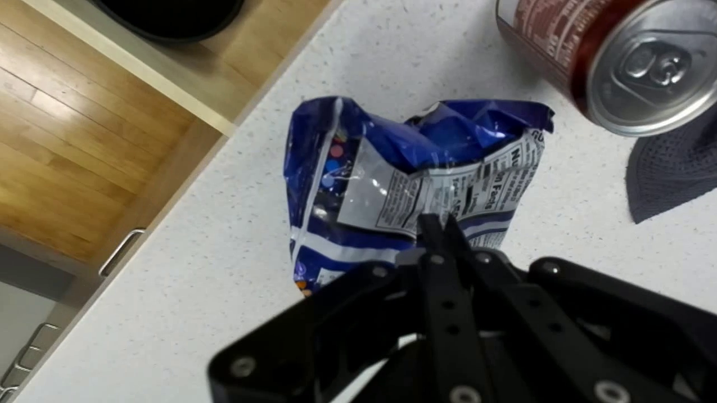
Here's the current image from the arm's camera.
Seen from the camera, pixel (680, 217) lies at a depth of 32.9 centimetres.
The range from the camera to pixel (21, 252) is 139.6 centimetres.
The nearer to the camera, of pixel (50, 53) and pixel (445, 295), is pixel (445, 295).
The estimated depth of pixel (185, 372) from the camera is 42.6 centimetres.
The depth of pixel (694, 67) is 14.3 centimetres.
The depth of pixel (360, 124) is 15.8 centimetres.
